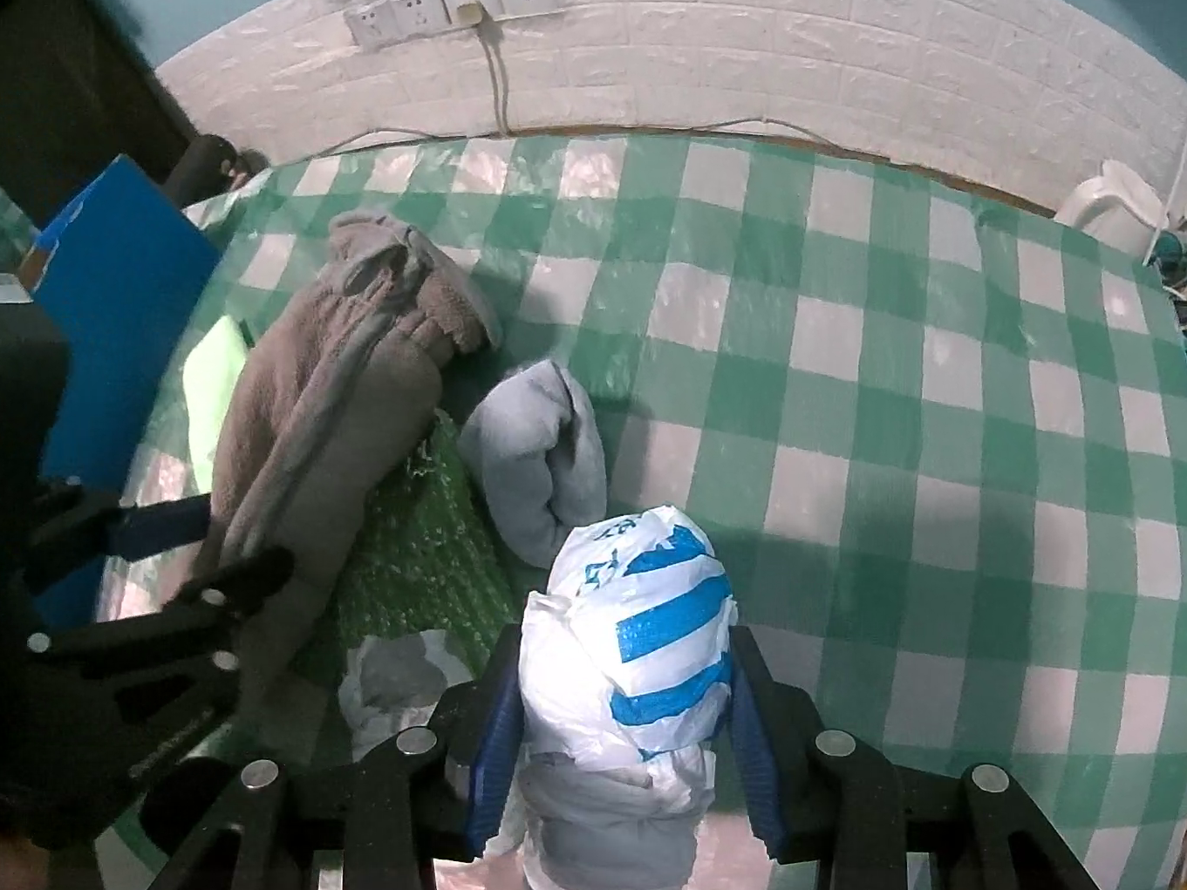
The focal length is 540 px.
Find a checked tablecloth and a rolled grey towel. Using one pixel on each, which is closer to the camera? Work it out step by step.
Checked tablecloth: pixel (910, 429), depth ≈ 19.4 cm
Rolled grey towel: pixel (543, 457), depth ≈ 16.2 cm
Comparison: 16.2 < 19.4
Closer to the camera: rolled grey towel
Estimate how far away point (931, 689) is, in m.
0.167
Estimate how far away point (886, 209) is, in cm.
20.0
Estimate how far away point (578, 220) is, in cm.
22.1
